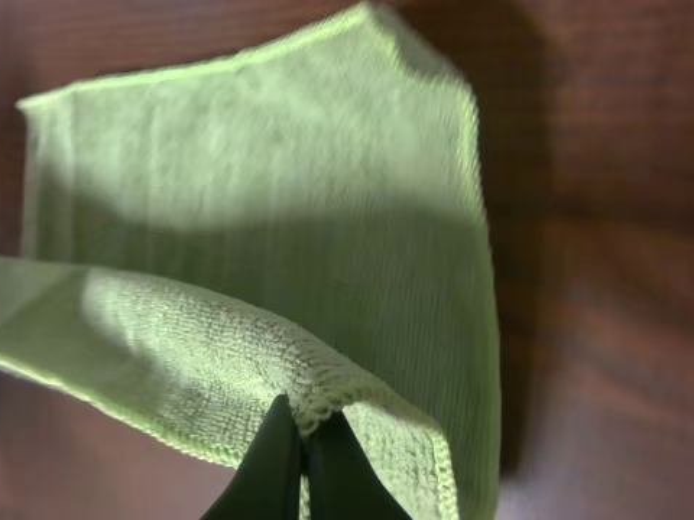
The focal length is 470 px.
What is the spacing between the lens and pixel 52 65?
0.27 metres

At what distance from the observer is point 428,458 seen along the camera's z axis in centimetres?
14.9

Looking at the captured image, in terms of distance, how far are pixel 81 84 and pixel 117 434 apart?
0.650 ft

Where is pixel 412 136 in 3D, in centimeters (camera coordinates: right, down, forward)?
(2.2, -4.3, 16.5)

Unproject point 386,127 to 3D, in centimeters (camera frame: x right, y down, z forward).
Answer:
(1.4, -4.7, 16.9)

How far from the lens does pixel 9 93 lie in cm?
29.6

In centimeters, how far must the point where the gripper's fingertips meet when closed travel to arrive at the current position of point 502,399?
8.3

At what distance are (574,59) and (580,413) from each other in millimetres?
103

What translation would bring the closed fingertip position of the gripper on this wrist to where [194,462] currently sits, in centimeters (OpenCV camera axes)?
(-6.2, 6.1, 12.0)

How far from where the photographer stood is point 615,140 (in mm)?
139

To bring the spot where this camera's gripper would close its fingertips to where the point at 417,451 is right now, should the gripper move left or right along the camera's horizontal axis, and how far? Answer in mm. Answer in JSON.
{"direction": "right", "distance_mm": 32}

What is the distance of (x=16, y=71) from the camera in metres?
0.29

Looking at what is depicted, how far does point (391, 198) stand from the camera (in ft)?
0.56

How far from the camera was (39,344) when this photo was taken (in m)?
0.21

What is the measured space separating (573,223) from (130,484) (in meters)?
0.24

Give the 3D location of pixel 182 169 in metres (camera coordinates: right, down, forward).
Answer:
(-0.079, -0.043, 0.217)

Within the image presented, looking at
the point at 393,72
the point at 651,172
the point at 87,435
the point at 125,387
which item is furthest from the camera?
the point at 87,435

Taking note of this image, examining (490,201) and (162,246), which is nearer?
(490,201)

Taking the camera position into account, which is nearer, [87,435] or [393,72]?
[393,72]

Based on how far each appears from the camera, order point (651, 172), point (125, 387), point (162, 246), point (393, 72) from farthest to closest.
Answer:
point (162, 246) → point (125, 387) → point (393, 72) → point (651, 172)

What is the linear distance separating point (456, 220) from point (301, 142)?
69mm

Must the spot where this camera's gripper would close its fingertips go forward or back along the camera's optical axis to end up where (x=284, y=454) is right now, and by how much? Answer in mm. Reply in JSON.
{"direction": "back", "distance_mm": 27}

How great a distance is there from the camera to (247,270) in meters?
0.20

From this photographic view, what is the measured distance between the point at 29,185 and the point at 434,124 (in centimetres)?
26.4

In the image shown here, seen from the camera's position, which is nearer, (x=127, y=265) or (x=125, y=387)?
(x=125, y=387)

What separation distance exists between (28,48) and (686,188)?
355 mm

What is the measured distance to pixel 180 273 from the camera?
0.22 m
